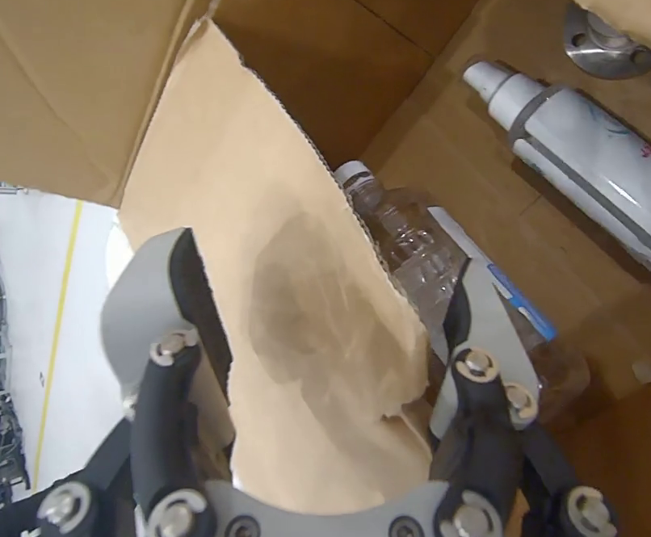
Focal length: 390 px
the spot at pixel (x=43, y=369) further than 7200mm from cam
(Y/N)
N

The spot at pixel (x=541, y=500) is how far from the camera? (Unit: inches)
2.9in

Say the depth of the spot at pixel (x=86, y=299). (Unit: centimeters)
238.6cm

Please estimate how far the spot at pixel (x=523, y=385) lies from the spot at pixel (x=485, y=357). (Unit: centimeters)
1.0cm

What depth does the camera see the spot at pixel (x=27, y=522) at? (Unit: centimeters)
154.0cm

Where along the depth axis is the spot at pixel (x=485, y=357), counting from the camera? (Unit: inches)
3.5in

